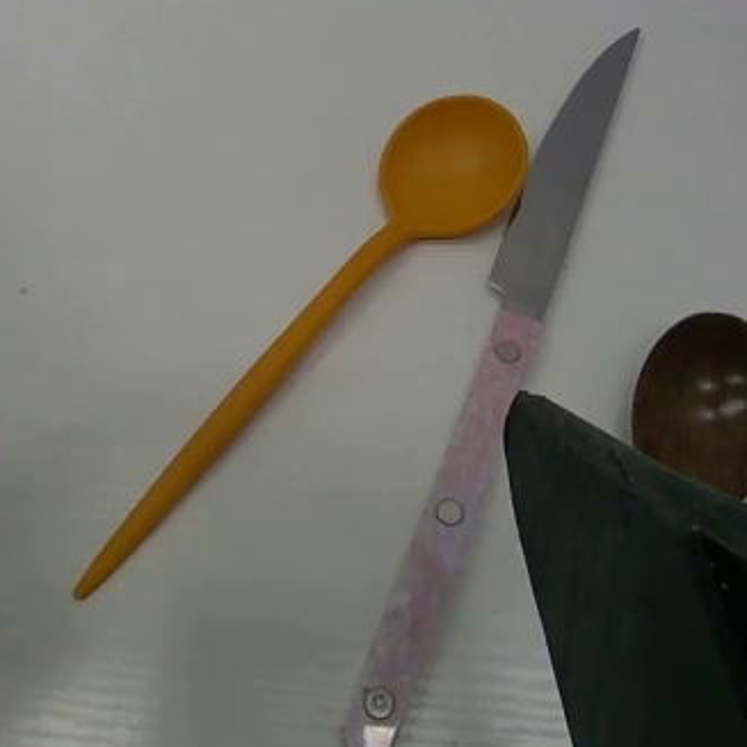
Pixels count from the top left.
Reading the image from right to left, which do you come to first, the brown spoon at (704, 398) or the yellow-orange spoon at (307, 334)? the brown spoon
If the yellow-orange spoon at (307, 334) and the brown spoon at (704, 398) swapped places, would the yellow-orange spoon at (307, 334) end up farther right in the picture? yes
